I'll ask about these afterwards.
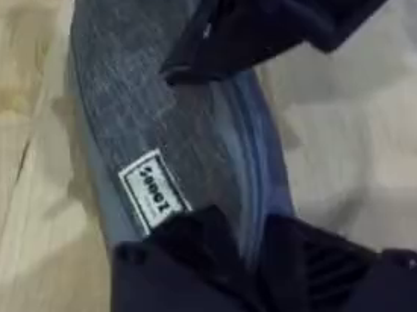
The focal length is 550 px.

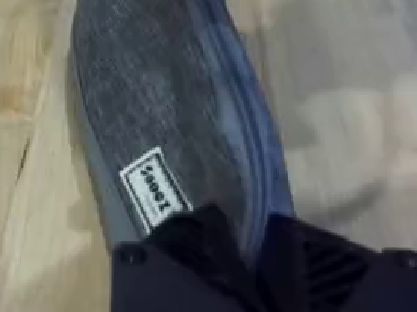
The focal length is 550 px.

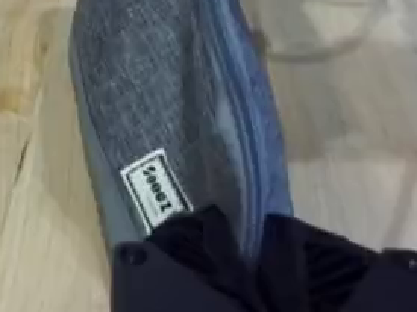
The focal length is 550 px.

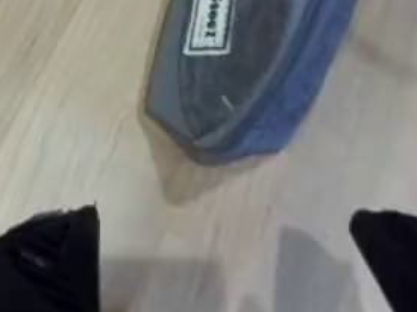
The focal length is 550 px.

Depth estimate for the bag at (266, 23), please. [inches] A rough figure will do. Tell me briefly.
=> The bag at (266, 23) sits about 9 inches away.
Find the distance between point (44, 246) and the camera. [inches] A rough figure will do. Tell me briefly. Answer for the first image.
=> 10 inches.
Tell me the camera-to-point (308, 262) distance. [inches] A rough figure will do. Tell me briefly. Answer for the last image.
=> 11 inches or so.
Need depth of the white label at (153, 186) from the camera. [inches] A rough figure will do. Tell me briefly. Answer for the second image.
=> The depth is 9 inches.
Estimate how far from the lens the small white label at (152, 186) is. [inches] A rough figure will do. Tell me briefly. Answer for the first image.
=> It's roughly 9 inches from the lens.
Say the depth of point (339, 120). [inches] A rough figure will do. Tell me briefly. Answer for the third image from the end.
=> Close to 13 inches.
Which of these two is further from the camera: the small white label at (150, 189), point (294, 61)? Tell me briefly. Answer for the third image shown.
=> The farther one is point (294, 61).
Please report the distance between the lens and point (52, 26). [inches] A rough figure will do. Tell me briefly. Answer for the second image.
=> Somewhere near 14 inches.
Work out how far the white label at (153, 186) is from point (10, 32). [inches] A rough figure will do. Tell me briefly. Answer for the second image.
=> My estimate is 7 inches.
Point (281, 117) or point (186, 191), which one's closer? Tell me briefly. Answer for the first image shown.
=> Closer: point (186, 191)
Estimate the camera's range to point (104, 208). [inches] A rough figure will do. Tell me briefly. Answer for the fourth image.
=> Close to 10 inches.
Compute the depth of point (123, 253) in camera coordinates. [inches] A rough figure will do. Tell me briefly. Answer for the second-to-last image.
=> 6 inches from the camera.
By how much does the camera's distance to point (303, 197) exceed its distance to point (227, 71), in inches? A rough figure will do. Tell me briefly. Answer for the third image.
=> It's 4 inches farther away.
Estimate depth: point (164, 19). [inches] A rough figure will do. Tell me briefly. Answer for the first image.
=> Somewhere near 10 inches.
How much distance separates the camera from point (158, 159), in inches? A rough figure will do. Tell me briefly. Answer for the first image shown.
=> About 9 inches.
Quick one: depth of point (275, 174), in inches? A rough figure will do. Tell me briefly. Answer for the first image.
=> Point (275, 174) sits about 8 inches away.
